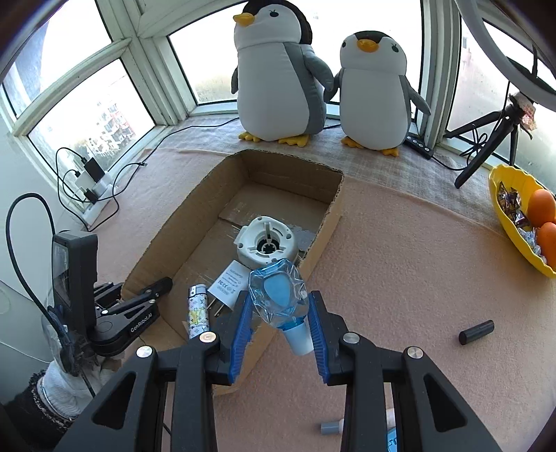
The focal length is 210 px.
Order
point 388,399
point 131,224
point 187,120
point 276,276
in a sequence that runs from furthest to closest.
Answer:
point 187,120, point 131,224, point 388,399, point 276,276

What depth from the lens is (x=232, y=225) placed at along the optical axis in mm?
293

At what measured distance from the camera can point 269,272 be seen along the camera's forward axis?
0.11m

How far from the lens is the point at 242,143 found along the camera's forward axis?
0.41 meters

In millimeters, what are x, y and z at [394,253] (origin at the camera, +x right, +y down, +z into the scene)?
(138, 14, 231)

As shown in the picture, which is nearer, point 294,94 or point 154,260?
point 154,260

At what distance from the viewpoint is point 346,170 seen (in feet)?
1.04

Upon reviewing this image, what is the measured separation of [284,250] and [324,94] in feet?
0.97

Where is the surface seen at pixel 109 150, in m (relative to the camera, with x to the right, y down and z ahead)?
(-0.519, -0.279, 0.462)

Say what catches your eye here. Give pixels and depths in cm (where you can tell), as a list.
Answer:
- small clear blue bottle (278,296)
- cardboard box (323,222)
- white cap (298,339): 11.1 cm

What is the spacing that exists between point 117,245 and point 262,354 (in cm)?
34.9

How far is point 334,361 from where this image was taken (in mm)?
66

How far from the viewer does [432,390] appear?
0.04 m

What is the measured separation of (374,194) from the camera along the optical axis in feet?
0.92

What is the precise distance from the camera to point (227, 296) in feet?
0.69

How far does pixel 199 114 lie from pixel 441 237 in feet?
2.28

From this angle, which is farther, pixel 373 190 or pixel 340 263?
pixel 373 190

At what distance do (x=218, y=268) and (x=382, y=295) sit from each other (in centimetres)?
19.7
